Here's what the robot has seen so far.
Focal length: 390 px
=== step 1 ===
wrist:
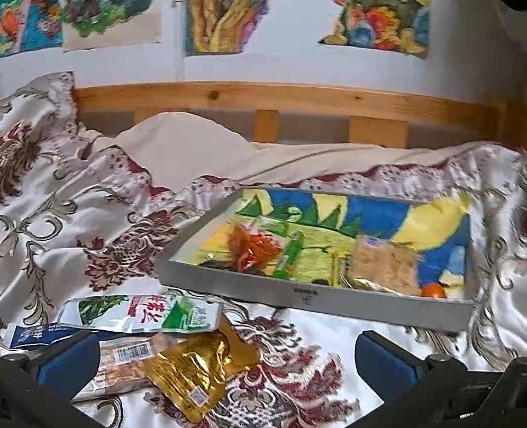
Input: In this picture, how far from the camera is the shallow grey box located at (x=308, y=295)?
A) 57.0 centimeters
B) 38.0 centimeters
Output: B
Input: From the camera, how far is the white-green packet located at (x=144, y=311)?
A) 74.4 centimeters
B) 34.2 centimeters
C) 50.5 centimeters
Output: B
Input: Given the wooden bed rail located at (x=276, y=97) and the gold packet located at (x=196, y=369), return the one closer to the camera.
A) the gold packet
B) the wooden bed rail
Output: A
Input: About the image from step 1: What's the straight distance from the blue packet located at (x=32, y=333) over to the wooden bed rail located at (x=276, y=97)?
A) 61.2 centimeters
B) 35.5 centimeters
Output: A
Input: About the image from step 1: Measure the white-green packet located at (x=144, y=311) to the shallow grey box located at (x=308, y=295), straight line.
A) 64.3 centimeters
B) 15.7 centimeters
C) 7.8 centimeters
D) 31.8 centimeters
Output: B
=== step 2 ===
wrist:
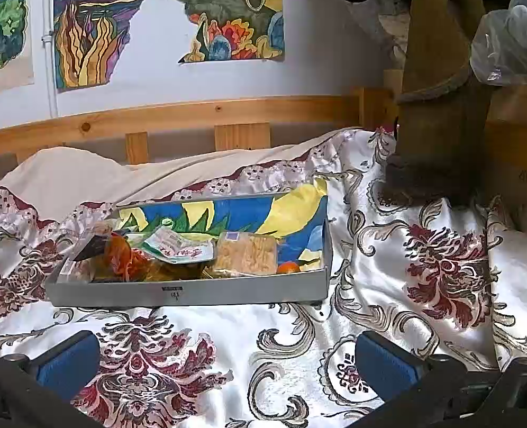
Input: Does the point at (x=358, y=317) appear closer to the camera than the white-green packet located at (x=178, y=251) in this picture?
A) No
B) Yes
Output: B
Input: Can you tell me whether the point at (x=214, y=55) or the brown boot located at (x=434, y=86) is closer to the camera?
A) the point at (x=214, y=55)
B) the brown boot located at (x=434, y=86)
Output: B
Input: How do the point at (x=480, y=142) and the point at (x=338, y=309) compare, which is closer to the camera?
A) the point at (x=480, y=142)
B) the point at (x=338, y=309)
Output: B
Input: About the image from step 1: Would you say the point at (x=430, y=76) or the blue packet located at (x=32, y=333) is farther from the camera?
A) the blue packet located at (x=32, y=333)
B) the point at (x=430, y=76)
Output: B
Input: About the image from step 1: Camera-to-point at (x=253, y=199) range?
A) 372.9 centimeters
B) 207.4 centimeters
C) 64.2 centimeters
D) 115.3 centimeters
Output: C
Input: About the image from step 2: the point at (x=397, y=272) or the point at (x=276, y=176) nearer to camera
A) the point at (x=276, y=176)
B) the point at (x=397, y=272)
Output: B
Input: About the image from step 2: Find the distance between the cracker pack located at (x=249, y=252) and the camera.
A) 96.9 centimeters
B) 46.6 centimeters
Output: B
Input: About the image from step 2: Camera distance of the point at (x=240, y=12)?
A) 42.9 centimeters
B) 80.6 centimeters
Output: B
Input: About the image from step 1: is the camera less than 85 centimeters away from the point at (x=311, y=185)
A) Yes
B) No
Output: A
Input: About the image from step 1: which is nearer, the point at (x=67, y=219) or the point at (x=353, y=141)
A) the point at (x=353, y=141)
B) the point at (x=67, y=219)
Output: B
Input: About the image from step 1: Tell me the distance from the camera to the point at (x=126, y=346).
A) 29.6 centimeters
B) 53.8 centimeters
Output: A
